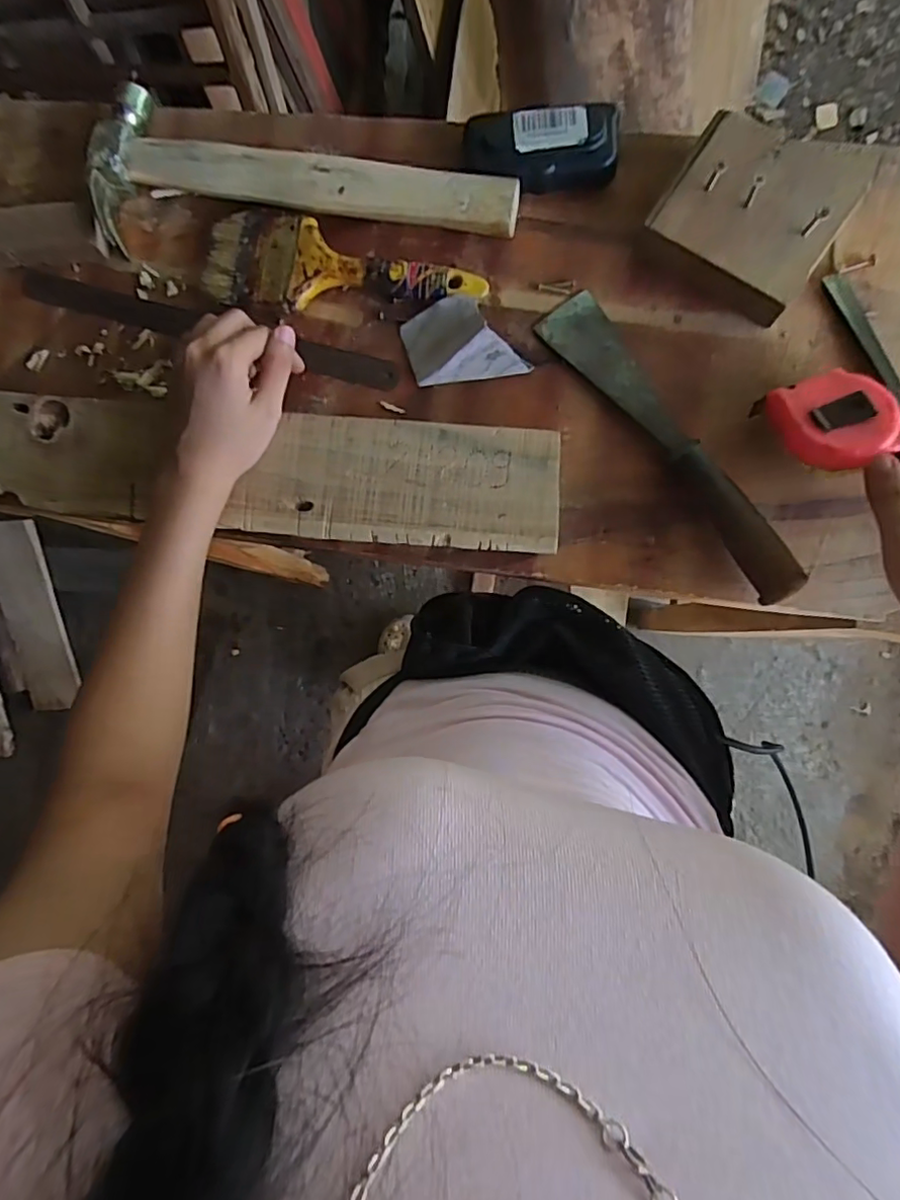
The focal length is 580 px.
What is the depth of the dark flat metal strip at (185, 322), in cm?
43.9
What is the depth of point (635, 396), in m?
0.37
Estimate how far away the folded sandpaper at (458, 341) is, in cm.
40.4
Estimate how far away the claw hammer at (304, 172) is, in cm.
41.7
